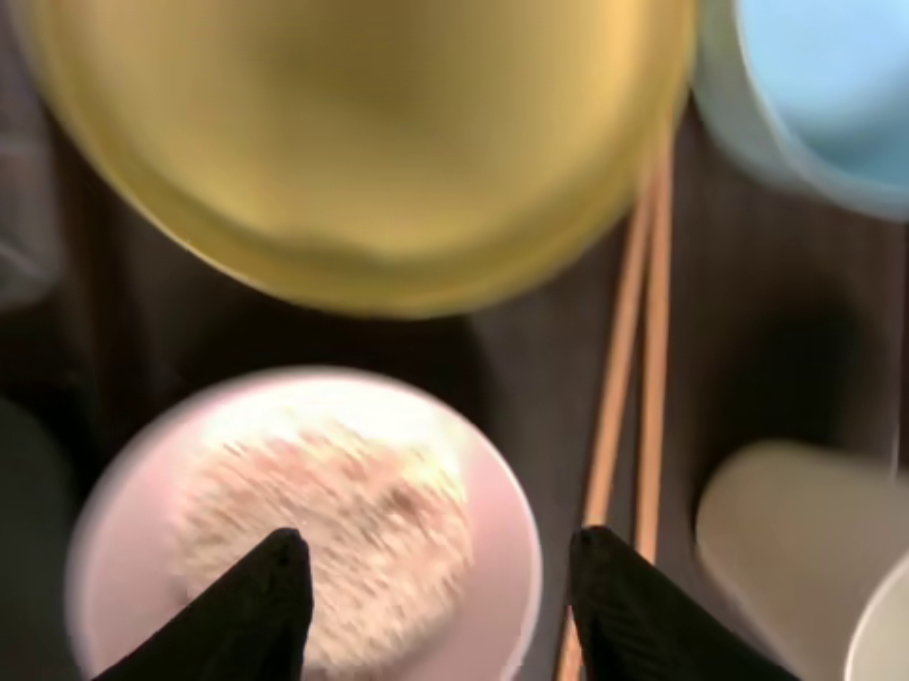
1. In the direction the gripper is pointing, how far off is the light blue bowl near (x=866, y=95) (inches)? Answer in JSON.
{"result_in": 6.1}
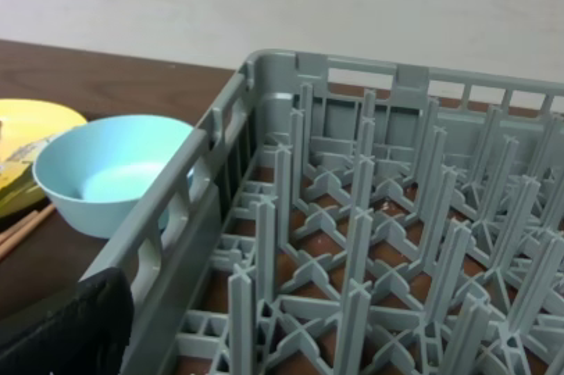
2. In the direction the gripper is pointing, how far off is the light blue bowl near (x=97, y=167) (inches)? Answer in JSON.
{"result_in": 10.0}
